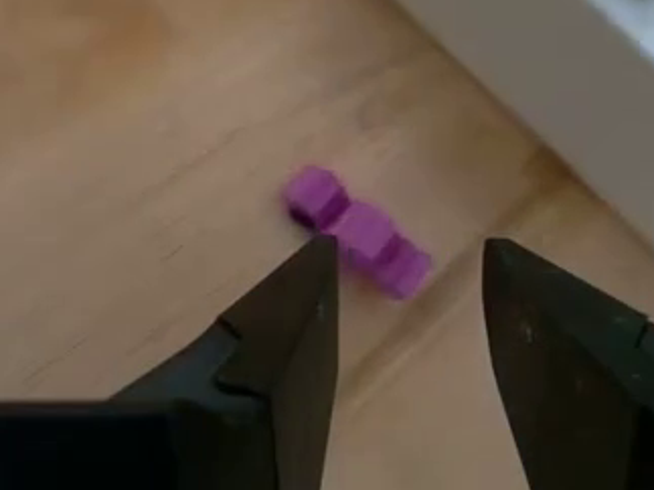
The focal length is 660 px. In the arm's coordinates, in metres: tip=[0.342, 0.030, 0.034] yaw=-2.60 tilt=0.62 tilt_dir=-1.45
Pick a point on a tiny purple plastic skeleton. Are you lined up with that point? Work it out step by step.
Tiny purple plastic skeleton: at (377, 250)
Going straight down, the gripper lands at: (370, 270)
Offset right in the picture ≈ 0.001 m
Offset up in the picture ≈ 0.004 m
Picture right, in the arm's axes = (cos(yaw), sin(yaw)) = (cos(-2.60), sin(-2.60)) = (-0.857, -0.516)
Picture up, in the arm's axes = (-sin(yaw), cos(yaw)) = (0.516, -0.857)
Move = offset right × picture right + offset up × picture up = 0.001 × (-0.857, -0.516) + 0.004 × (0.516, -0.857) = (0.001, -0.004) m
Goal = tip + move = (0.342, 0.030) + (0.001, -0.004) = (0.343, 0.026) m
Distance to move = √(0.001² + (-0.004)²) = 0.004 m
Lined up (within 0.02 m)? 0.004 < 0.02, so yes
